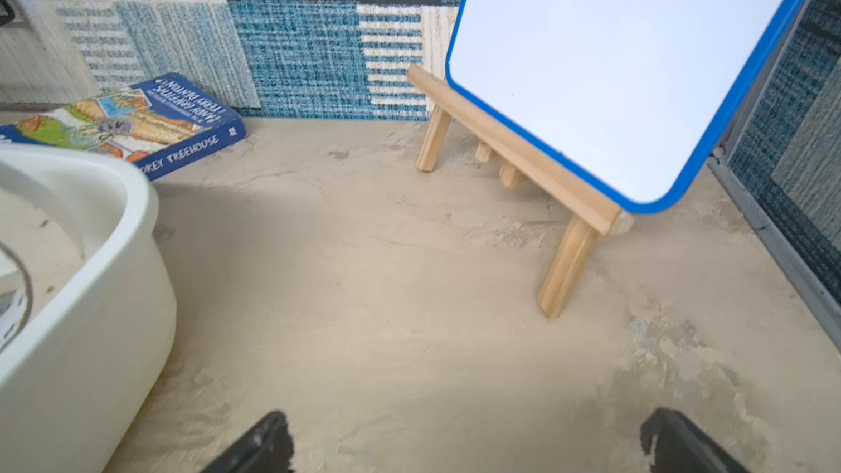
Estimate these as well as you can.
The wooden easel at 599,218: nearer than 30 centimeters to the end effector's fingertips?
Answer: Yep
